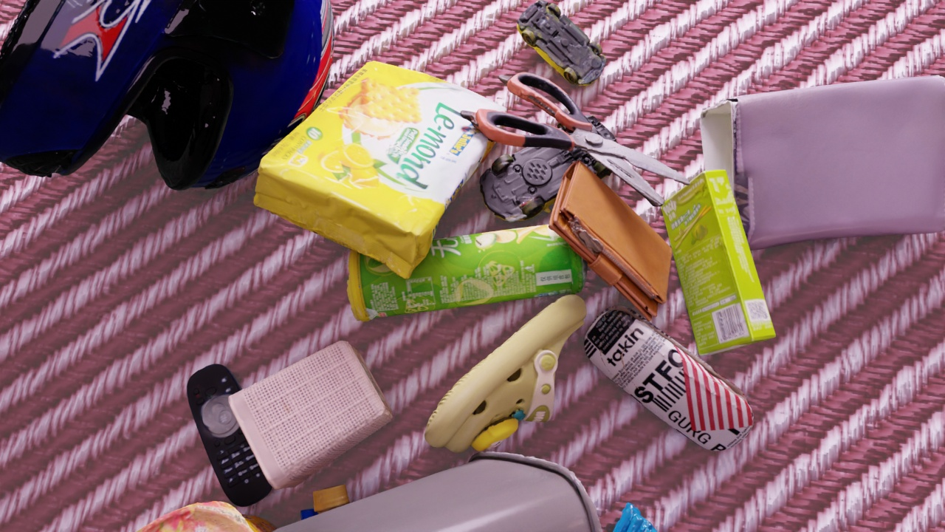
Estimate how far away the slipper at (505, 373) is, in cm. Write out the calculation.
Edges: (428, 444), (586, 311)
Physical size across the line of sight ≈ 18.5 cm
Size in pixels = √((586 − 428)² + (444 − 311)²) = 207 px
Focal length ≈ 680 px
Distance = focal length × physical size ÷ size in pixels = 680 × 18.5 ÷ 207 = 60.8 cm
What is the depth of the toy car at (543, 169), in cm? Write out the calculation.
Edges: (483, 200), (615, 138)
Physical size across the line of sight ≈ 14.6 cm
Size in pixels = √((615 − 483)² + (200 − 138)²) = 146 px
Distance = focal length × physical size ÷ size in pixels = 680 × 14.6 ÷ 146 = 68.0 cm
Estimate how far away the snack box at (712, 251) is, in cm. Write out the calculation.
Edges: (693, 178), (739, 346)
Physical size across the line of sight ≈ 16.1 cm
Size in pixels = √((739 − 693)² + (346 − 178)²) = 174 px
Distance = focal length × physical size ÷ size in pixels = 680 × 16.1 ÷ 174 = 62.9 cm
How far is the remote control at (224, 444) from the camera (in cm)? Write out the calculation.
Edges: (204, 366), (250, 504)
Physical size across the line of sight ≈ 13.6 cm
Size in pixels = √((250 − 204)² + (504 − 366)²) = 145 px
Distance = focal length × physical size ÷ size in pixels = 680 × 13.6 ÷ 145 = 63.8 cm
